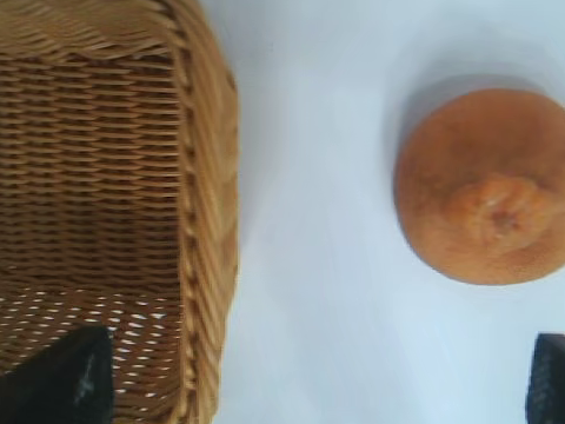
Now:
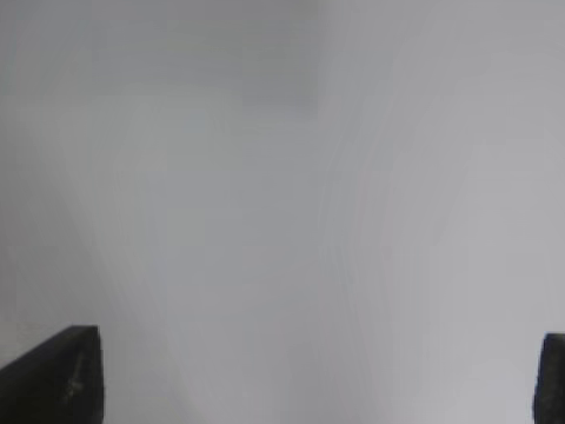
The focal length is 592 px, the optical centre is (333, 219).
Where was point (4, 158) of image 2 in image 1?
[333, 120]
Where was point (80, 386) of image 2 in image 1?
on the gripper
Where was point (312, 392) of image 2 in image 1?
hidden
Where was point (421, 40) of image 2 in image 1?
out of view
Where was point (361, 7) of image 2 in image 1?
out of view
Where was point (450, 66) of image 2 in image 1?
out of view
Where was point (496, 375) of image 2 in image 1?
out of view
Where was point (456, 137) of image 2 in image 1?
out of view
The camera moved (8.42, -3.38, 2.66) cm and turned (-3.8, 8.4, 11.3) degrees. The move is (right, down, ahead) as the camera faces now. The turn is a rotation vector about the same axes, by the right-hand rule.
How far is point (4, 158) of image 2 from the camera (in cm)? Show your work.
Same point in image 1: (333, 120)
Lens distortion: small
Corrected for the turn = (333, 120) rotated by (3.8, -8.4, -11.3) degrees = (222, 88)
Shift in x = 222 − 4 = 218 px
Pixels from centre = 222 − 333 = -111 px
Depth = (focal length × move right − pixels from centre × move ahead) ÷ shift = (592 × 8.42 − (-111) × 2.66) ÷ 218 = (4984.64 − (-295.26)) ÷ 218 = 5279.9 ÷ 218 = 24.2 cm
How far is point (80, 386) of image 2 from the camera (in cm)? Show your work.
Same point in image 1: it moves with the camera, so can't triangulate
Depth ≈ 10.7 cm
